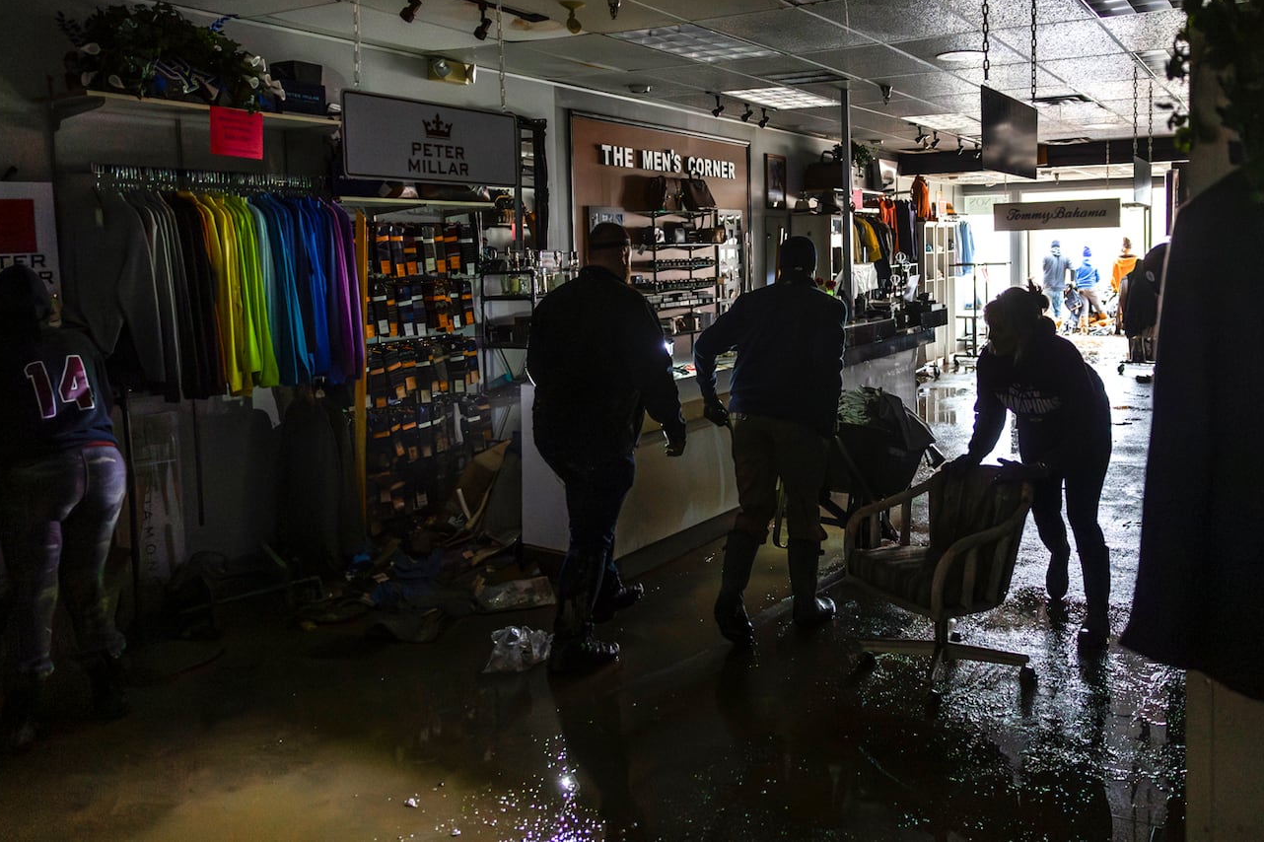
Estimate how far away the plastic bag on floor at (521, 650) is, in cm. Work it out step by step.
Endpoints: (491, 650), (550, 650)
True span ≈ 25.1 cm
Apparent span = 550 − 491 = 59 px
Focal length ≈ 970 px
Distance from the camera = focal length × true span ÷ apparent span = 970 × 25.1 ÷ 59 = 412.7 cm
